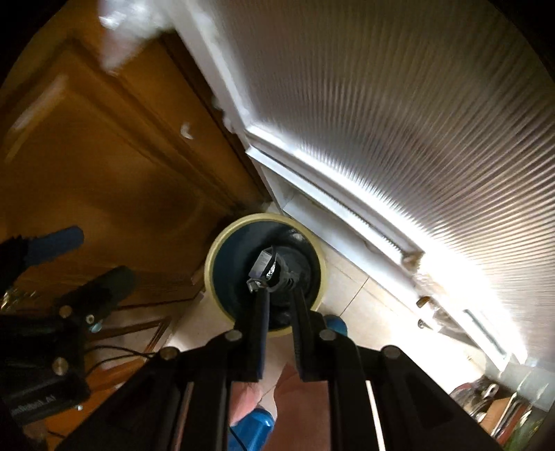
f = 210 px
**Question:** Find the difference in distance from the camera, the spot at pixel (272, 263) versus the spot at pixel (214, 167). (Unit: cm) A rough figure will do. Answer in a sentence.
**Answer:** Relative to the spot at pixel (214, 167), the spot at pixel (272, 263) is further back by 19 centimetres.

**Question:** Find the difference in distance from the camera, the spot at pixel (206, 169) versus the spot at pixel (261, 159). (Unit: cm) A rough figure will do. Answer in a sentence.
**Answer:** Relative to the spot at pixel (261, 159), the spot at pixel (206, 169) is further back by 7 centimetres.

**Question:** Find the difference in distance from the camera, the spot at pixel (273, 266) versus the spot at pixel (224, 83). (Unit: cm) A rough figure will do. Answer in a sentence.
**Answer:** Relative to the spot at pixel (224, 83), the spot at pixel (273, 266) is further back by 38 centimetres.

